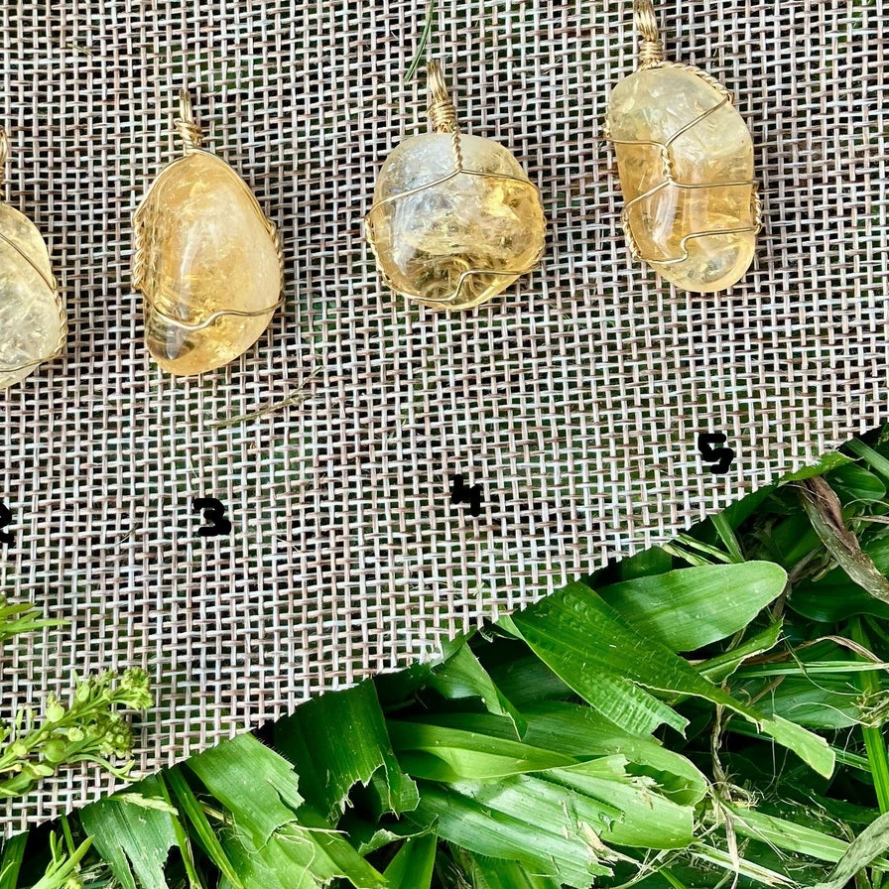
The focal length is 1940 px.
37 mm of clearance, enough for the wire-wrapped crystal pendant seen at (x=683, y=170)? yes
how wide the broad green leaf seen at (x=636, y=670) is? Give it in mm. approx. 13 mm
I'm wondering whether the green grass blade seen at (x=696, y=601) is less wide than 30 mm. yes
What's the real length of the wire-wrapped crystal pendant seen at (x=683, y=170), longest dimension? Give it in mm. approx. 41 mm
